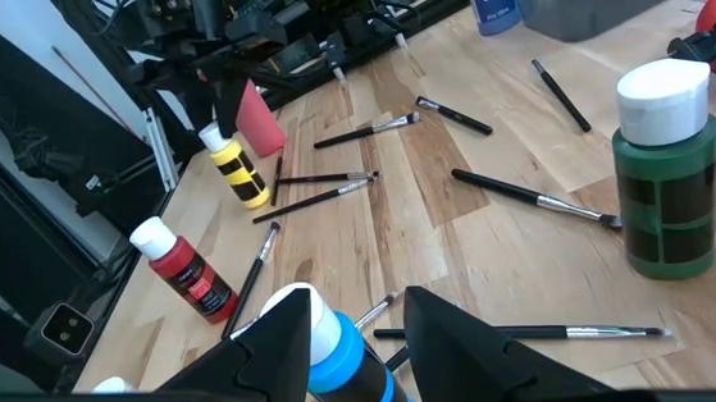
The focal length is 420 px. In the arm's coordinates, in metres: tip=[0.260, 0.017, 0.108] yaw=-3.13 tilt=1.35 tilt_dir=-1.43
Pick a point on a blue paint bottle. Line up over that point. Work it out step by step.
Blue paint bottle: at (347, 371)
Spot straight below the gripper: below the picture
Error right in the picture ≈ -0.034 m
Error up in the picture ≈ 0.026 m
Picture right, in the arm's axes = (cos(yaw), sin(yaw)) = (cos(-3.13), sin(-3.13)) = (-1.000, -0.012)
Picture up, in the arm's axes = (-sin(yaw), cos(yaw)) = (0.012, -1.000)
Move = error right × picture right + error up × picture up = -0.034 × (-1.000, -0.012) + 0.026 × (0.012, -1.000) = (0.034, -0.026) m
Goal = tip + move = (0.260, 0.017) + (0.034, -0.026) = (0.294, -0.009) m
Length of the move = √(0.034² + (-0.026)²) = 0.043 m
Lined up before moving (within 0.02 m)? 0.043 ≥ 0.02, so no
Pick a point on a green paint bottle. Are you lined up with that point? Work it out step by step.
Green paint bottle: at (665, 173)
Spot straight below the gripper: below the picture
Error right in the picture ≈ 0.109 m
Error up in the picture ≈ 0.068 m
Picture right, in the arm's axes = (cos(yaw), sin(yaw)) = (cos(-3.13), sin(-3.13)) = (-1.000, -0.012)
Picture up, in the arm's axes = (-sin(yaw), cos(yaw)) = (0.012, -1.000)
Move = error right × picture right + error up × picture up = 0.109 × (-1.000, -0.012) + 0.068 × (0.012, -1.000) = (-0.108, -0.069) m
Goal = tip + move = (0.260, 0.017) + (-0.108, -0.069) = (0.152, -0.052) m
Length of the move = √((-0.108)² + (-0.069)²) = 0.128 m
Lined up (within 0.02 m)? 0.128 ≥ 0.02, so no
